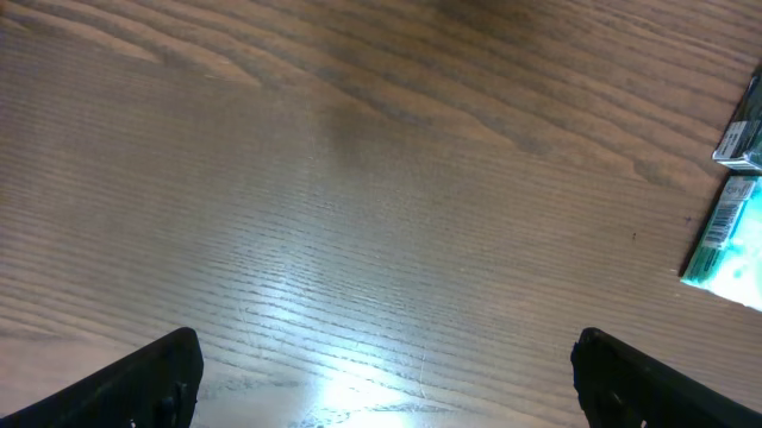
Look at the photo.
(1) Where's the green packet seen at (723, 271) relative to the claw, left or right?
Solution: right
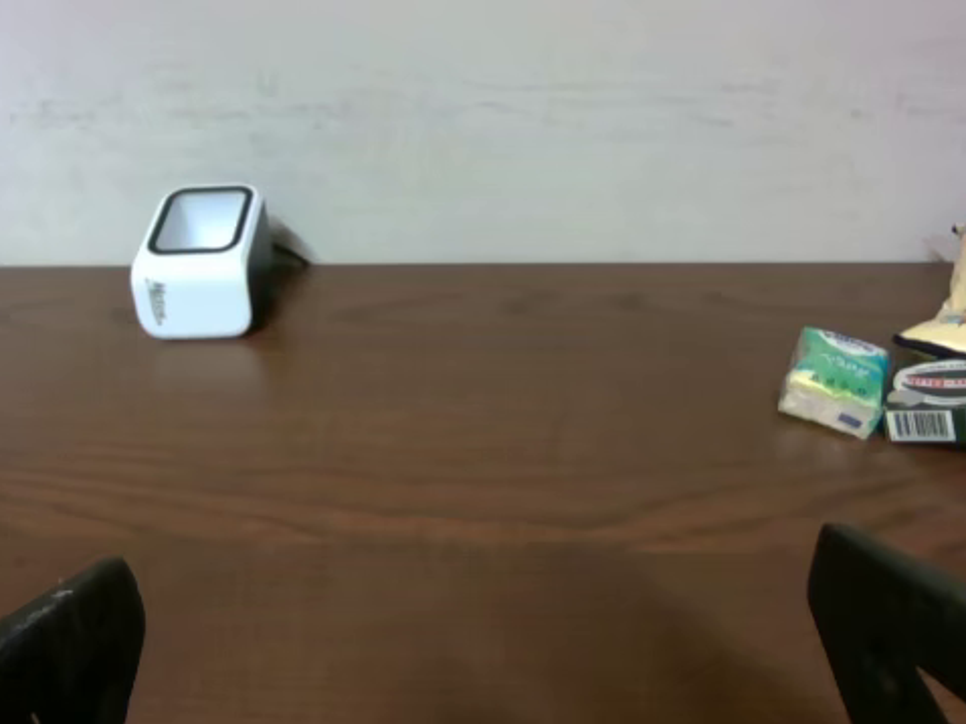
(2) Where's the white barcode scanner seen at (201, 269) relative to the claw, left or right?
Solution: left
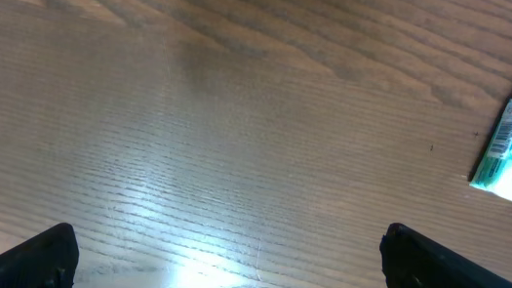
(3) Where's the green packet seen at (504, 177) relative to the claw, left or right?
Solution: right
